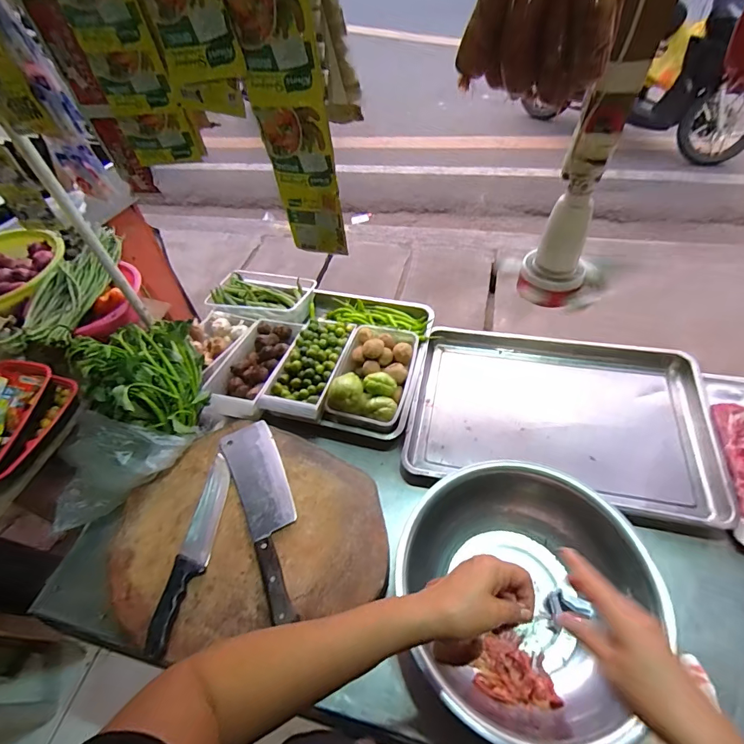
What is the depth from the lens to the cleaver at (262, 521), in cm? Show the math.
Edge pixels: (242, 427), (298, 620)
Physical size across the line of sight ≈ 34.8 cm
Size in the image = √((298 − 242)² + (620 − 427)²) = 201 px
Focal length ≈ 410 px
Distance from the camera = focal length × physical size / size in the image = 410 × 34.8 / 201 = 71.0 cm
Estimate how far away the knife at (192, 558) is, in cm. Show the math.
Edge pixels: (227, 464), (152, 659)
Physical size across the line of sight ≈ 34.4 cm
Size in the image = √((227 − 152)² + (659 − 464)²) = 209 px
Distance from the camera = focal length × physical size / size in the image = 410 × 34.4 / 209 = 67.5 cm
